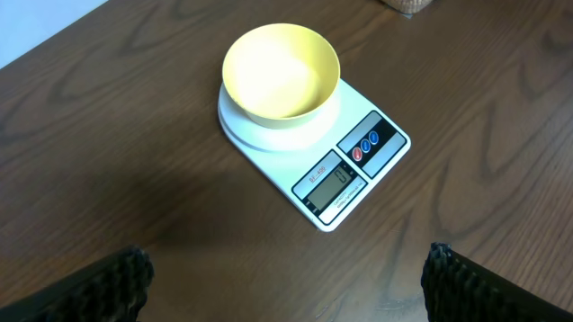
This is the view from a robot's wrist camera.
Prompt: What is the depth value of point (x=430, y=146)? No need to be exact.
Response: The depth of point (x=430, y=146) is 350mm.

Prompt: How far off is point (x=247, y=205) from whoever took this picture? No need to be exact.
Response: The depth of point (x=247, y=205) is 326mm.

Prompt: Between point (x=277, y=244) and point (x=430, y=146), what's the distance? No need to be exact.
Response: The straight-line distance between point (x=277, y=244) and point (x=430, y=146) is 216mm.

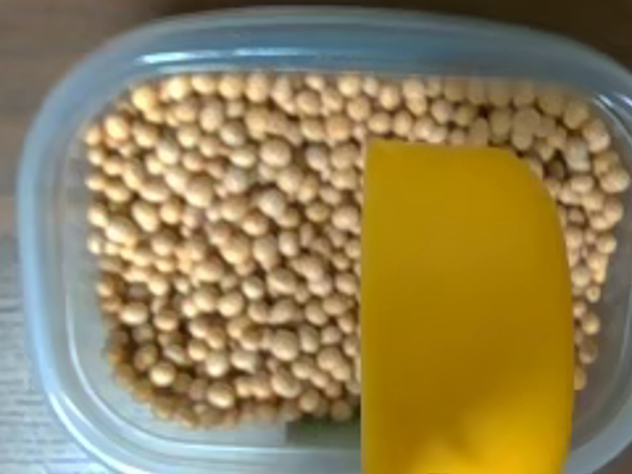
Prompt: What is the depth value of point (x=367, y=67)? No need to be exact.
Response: The depth of point (x=367, y=67) is 202mm.

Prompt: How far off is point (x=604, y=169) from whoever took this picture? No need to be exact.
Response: The depth of point (x=604, y=169) is 216mm.

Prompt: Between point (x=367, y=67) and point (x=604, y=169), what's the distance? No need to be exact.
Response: The straight-line distance between point (x=367, y=67) and point (x=604, y=169) is 67mm.

